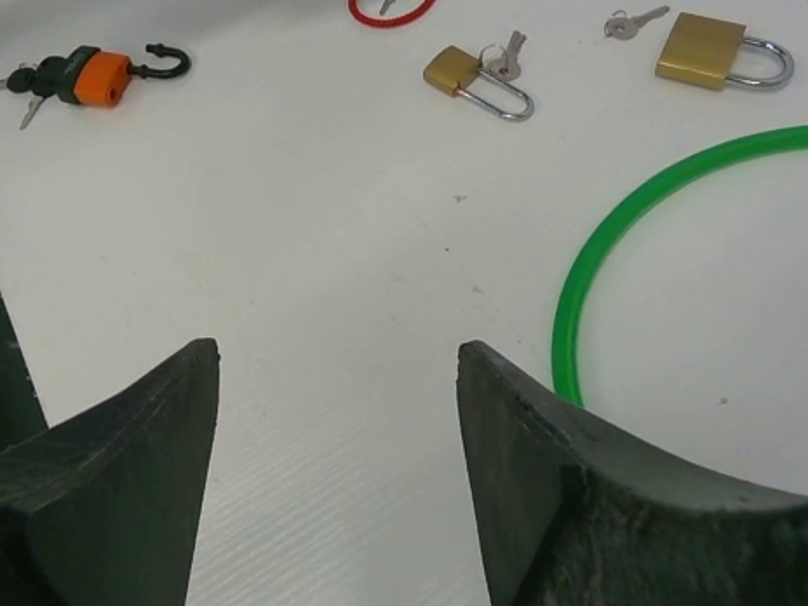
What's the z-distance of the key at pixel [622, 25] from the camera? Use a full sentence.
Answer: The camera sees the key at pixel [622, 25] at a depth of 442 millimeters.
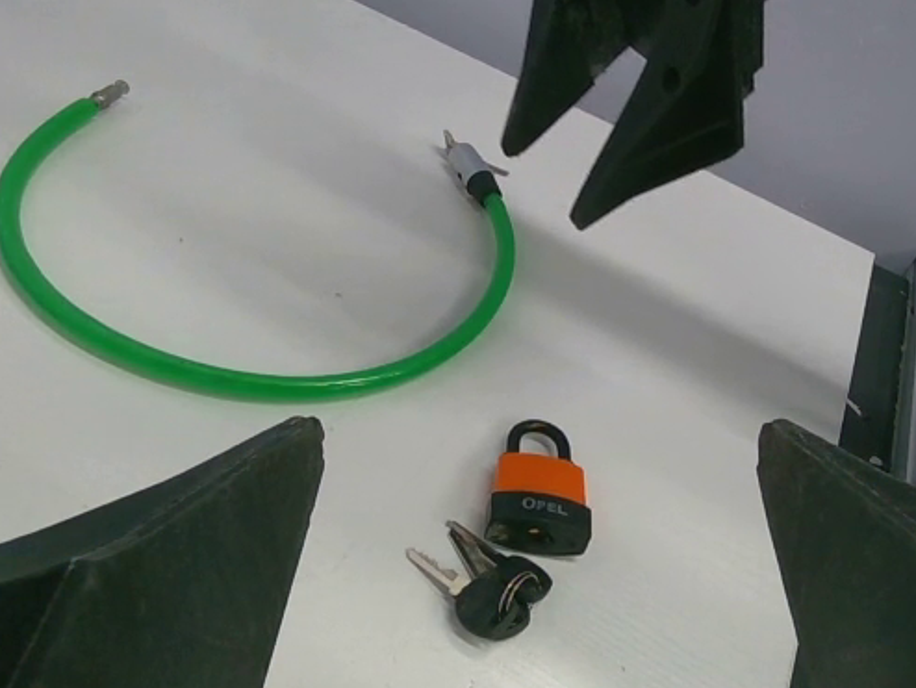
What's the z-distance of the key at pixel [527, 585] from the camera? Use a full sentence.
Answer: The camera sees the key at pixel [527, 585] at a depth of 295 millimeters.
